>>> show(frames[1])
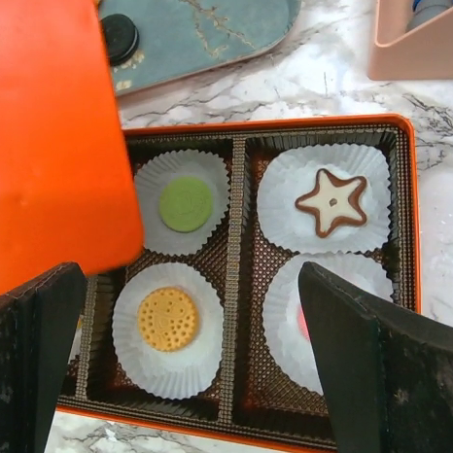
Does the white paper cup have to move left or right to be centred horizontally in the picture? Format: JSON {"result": "right"}
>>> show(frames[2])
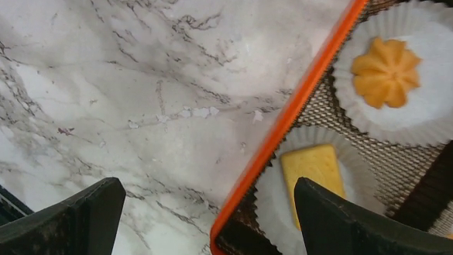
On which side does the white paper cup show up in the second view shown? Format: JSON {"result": "right"}
